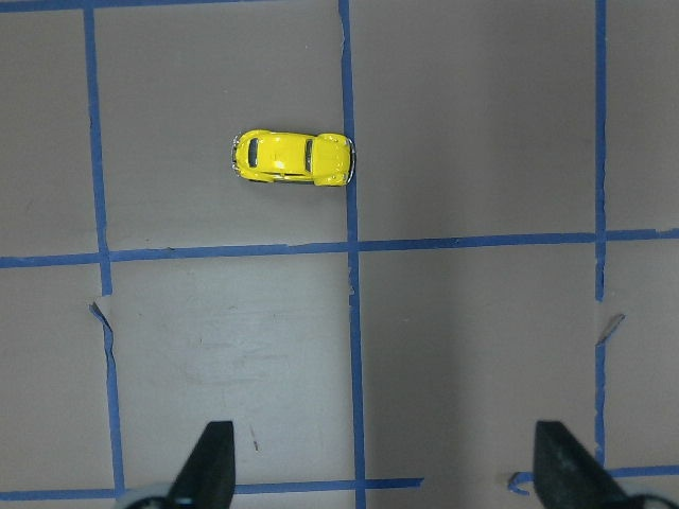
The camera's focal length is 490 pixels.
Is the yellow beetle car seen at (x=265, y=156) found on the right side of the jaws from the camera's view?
no

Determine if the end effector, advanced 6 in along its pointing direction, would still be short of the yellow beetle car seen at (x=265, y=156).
yes

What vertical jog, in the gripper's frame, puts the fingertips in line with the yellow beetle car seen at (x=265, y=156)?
4.6 in up

